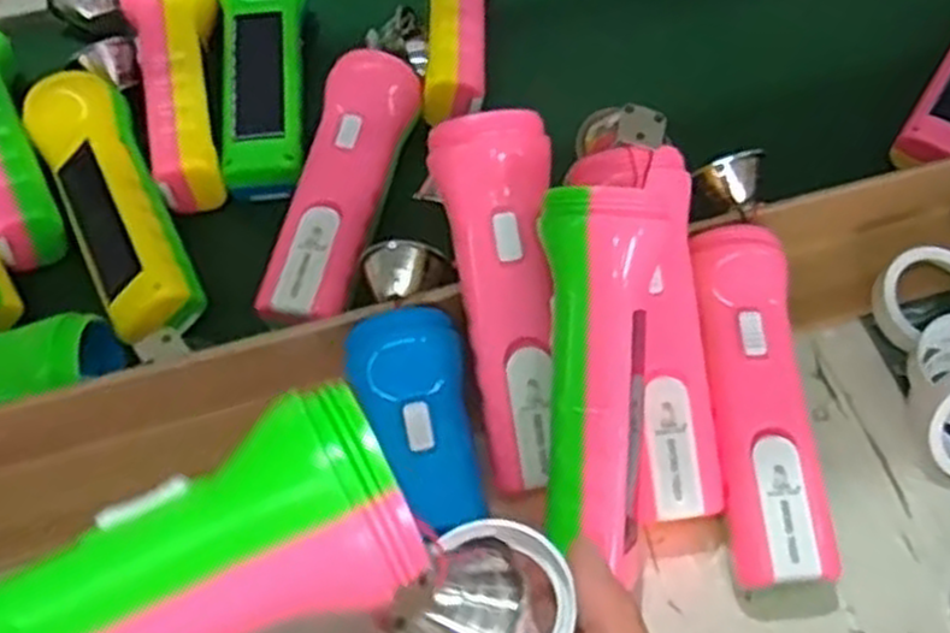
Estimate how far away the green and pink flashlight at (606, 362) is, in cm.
37.3
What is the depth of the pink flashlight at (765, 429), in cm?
42.1
